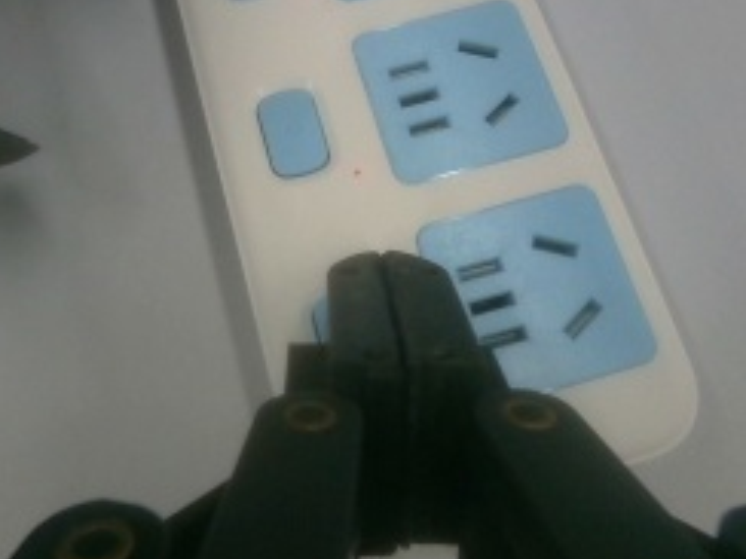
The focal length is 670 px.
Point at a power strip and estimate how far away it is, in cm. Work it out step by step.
Position in the image: (402, 132)
Edge pixels: (234, 218), (590, 131)
Span in the image = √((590 − 234)² + (218 − 131)²) = 366 px
Actual span ≈ 7.0 cm
Distance = focal length × actual span ÷ span in the image = 670 × 7.0 ÷ 366 = 12.8 cm
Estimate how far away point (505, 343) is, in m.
0.116
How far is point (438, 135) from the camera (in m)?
0.127
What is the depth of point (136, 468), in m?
0.141
